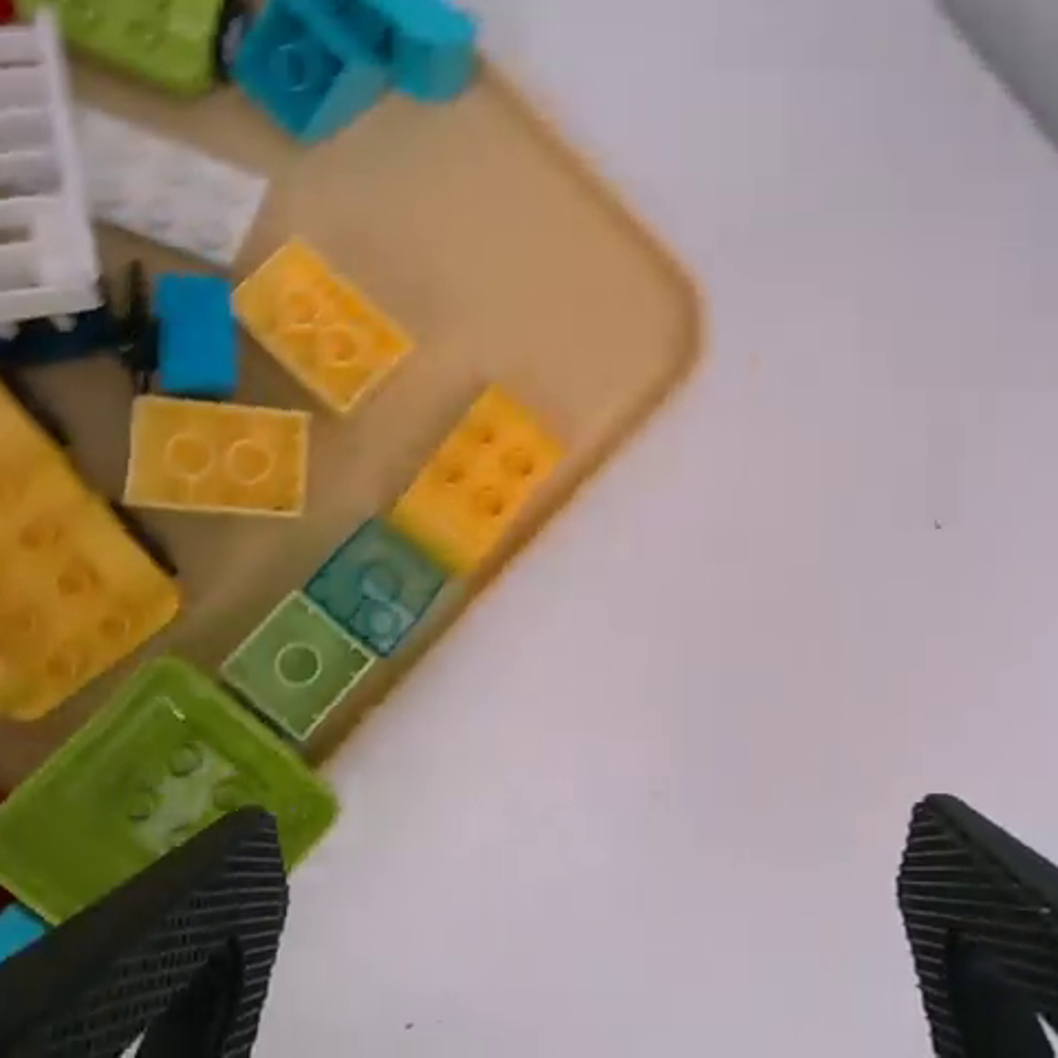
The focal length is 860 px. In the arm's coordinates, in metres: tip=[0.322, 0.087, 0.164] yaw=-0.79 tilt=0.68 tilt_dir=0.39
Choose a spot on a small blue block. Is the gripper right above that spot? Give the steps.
Small blue block: at (16, 926)
Spot straight below the gripper: (416, 739)
Gap right in the image ~ -0.102 m
Gap up in the image ~ -0.044 m
Image right, in the arm's axes = (cos(yaw), sin(yaw)) = (cos(-0.79), sin(-0.79)) = (0.704, -0.710)
Image up, in the arm's axes = (-sin(yaw), cos(yaw)) = (0.710, 0.704)
Move = gap right * image right + gap up * image up = -0.102 * (0.704, -0.710) + (-0.044) * (0.710, 0.704) = (-0.103, 0.041) m
Target = tip + move = (0.322, 0.087) + (-0.103, 0.041) = (0.219, 0.128) m
Distance to move = sqrt((-0.103)**2 + 0.041**2) = 0.111 m
Lined up (within 0.02 m)? 0.111 >= 0.02, so no
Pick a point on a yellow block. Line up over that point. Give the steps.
Yellow block: at (300, 309)
Spot straight below the gripper: (416, 739)
Gap right in the image ~ -0.043 m
Gap up in the image ~ 0.133 m
Image right, in the arm's axes = (cos(yaw), sin(yaw)) = (cos(-0.79), sin(-0.79)) = (0.704, -0.710)
Image up, in the arm's axes = (-sin(yaw), cos(yaw)) = (0.710, 0.704)
Move = gap right * image right + gap up * image up = -0.043 * (0.704, -0.710) + 0.133 * (0.710, 0.704) = (0.064, 0.124) m
Target = tip + move = (0.322, 0.087) + (0.064, 0.124) = (0.386, 0.211) m
Distance to move = sqrt(0.064**2 + 0.124**2) = 0.140 m
Lined up before moving (within 0.02 m)? 0.140 >= 0.02, so no
